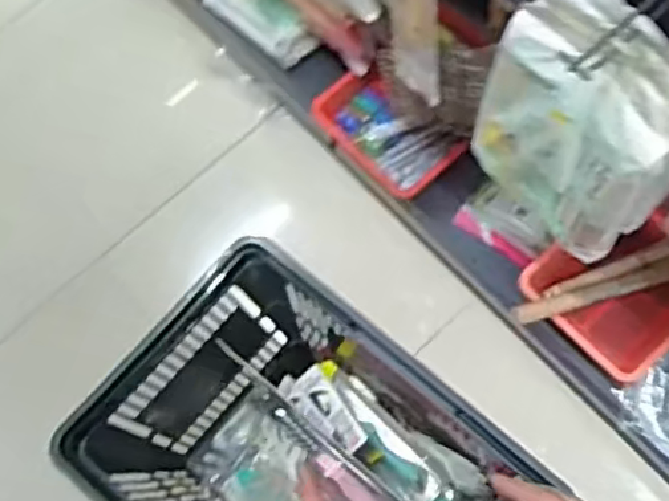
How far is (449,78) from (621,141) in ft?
1.527

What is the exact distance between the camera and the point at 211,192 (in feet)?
6.461

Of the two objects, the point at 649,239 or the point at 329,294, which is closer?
the point at 329,294

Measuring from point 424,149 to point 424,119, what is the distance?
58 millimetres

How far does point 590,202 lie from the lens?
96.4 centimetres

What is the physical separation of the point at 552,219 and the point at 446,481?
0.364 metres

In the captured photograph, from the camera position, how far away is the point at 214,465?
1130 mm

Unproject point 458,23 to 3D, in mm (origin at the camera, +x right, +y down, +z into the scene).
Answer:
(238, -416, 1515)

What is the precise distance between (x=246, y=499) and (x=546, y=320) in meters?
0.612

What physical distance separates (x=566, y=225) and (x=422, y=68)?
301 mm

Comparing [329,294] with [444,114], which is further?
[444,114]

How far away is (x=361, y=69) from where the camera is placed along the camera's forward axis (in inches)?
60.73

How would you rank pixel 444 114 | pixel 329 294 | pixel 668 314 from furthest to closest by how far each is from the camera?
pixel 444 114 > pixel 668 314 > pixel 329 294

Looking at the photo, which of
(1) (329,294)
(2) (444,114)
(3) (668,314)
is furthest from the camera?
(2) (444,114)

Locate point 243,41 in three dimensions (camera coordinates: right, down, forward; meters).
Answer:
(-0.176, -0.439, 1.822)

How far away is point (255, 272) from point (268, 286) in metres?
0.030

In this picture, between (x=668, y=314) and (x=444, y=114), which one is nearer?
(x=668, y=314)

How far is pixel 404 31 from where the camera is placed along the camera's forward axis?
1131 millimetres

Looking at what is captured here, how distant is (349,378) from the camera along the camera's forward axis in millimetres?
1086

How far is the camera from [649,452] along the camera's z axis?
1345 millimetres

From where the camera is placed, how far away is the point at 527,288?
1.377 m

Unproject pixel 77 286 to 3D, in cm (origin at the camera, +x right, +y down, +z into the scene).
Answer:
(-56.5, 8.9, 197.3)

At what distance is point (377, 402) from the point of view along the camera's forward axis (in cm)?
107.9
